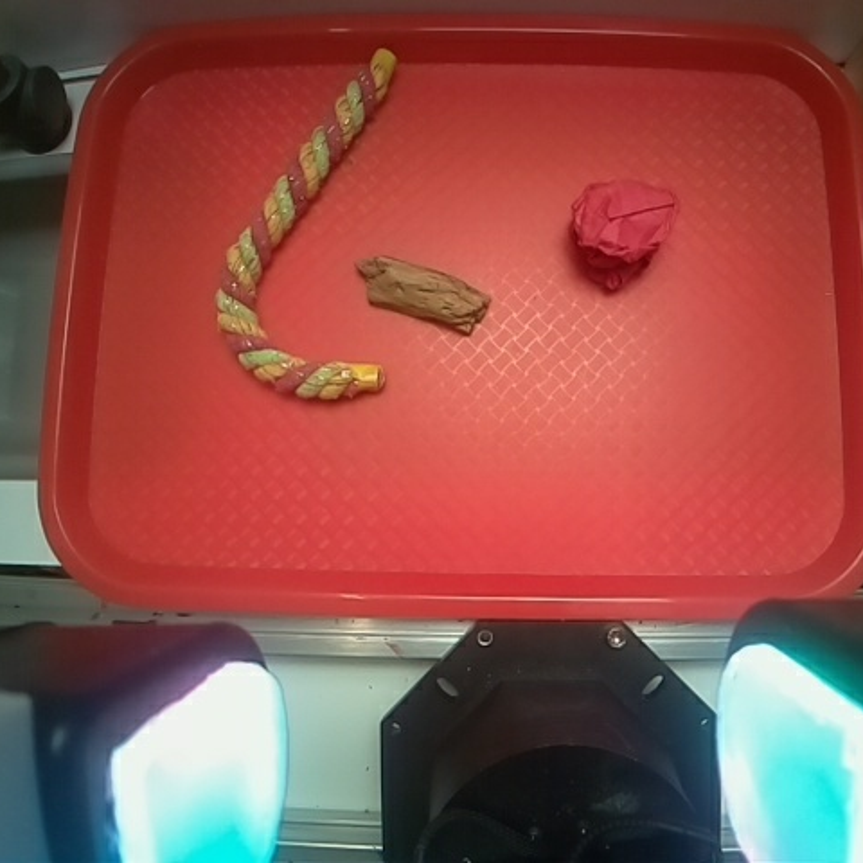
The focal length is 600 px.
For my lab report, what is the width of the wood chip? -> About 23 millimeters
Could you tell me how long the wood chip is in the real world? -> About 66 millimeters
